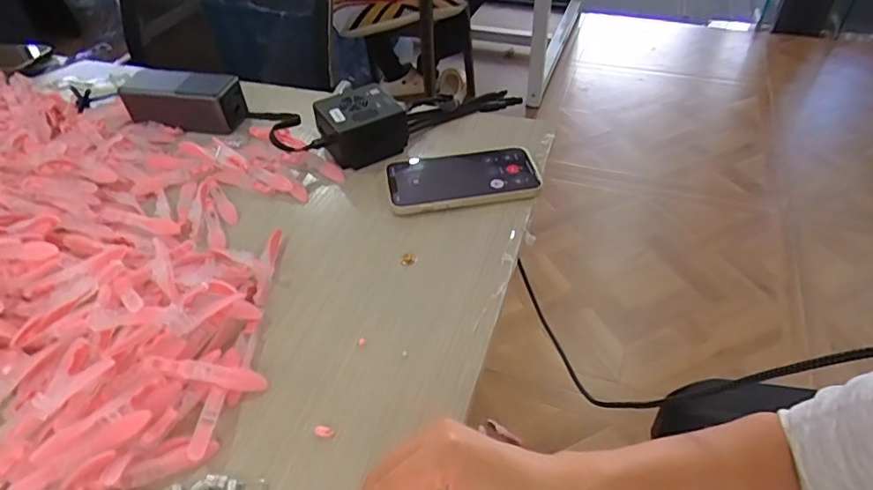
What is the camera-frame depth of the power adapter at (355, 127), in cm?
55.7
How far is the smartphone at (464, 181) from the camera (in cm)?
51.8
